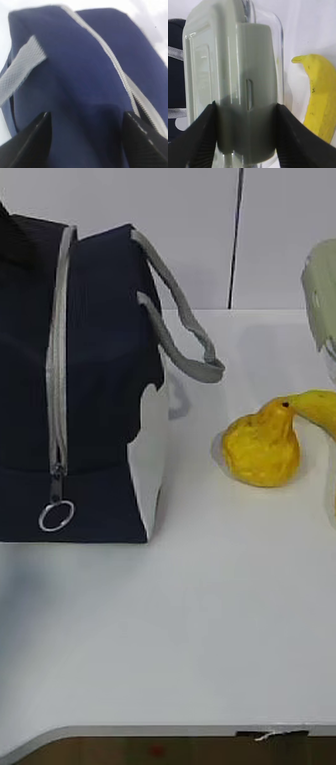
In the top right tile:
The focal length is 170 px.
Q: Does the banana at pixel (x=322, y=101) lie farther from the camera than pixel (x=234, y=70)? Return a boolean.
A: True
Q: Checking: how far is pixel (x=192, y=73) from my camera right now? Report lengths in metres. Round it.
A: 0.16 m.
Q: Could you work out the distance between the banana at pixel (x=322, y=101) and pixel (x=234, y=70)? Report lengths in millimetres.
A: 154 mm.
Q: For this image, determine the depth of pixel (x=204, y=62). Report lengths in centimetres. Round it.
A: 14 cm.
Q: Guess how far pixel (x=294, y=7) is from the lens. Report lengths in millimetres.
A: 345 mm.
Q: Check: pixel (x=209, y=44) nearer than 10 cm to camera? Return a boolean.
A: False
